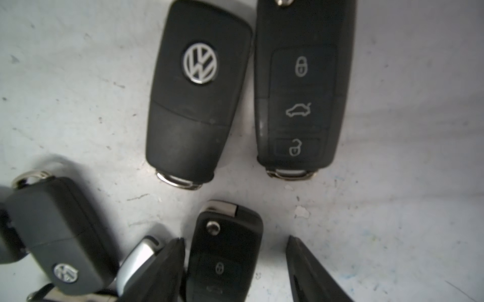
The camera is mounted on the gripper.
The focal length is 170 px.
The estimated depth of the black car key at (295, 149) from the camera is 2.6 in.
The round logo at (200, 66) sits 2.4 in from the camera.
With respect to the fingers, the black car key at (295, 149) is located on the right.
Along its own axes, the gripper should go toward the round logo at (200, 66) by 0.5 in to the left and 3.4 in up.
In the camera picture, the vertical way to aim at the black car key at (295, 149) is up.
